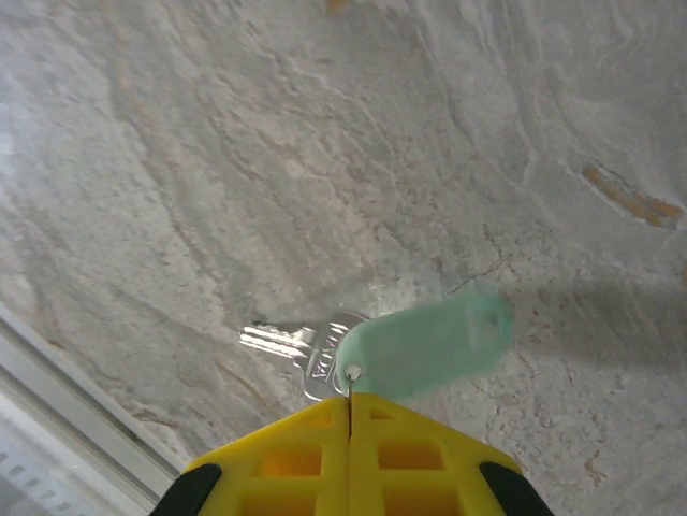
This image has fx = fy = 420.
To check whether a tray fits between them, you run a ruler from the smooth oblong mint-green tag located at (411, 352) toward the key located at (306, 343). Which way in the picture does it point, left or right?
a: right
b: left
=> b: left
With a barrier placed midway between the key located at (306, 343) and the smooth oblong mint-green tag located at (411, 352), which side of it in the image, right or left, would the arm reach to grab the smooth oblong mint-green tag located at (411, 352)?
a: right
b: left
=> a: right
